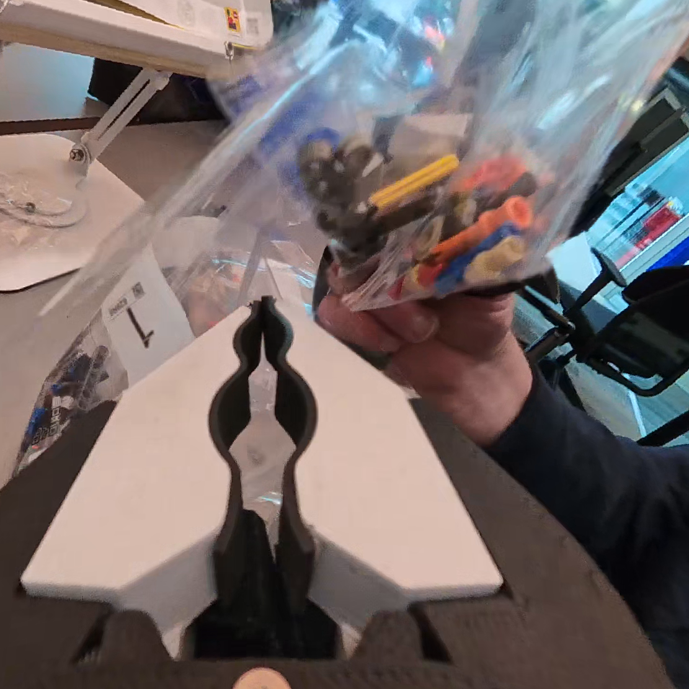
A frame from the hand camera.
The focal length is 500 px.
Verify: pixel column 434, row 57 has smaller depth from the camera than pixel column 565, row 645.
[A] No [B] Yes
A
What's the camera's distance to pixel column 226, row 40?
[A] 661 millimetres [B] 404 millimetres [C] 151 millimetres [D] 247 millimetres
B
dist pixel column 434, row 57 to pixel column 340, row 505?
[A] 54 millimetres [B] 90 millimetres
B
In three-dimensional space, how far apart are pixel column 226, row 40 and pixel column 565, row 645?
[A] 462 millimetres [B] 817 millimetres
A
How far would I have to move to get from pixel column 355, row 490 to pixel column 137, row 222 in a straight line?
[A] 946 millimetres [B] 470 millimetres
B
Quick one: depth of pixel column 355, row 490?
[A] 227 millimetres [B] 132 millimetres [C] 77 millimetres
C
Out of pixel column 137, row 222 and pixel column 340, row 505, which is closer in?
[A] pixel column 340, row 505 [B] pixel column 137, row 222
A
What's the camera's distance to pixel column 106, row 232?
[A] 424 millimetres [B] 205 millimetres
A
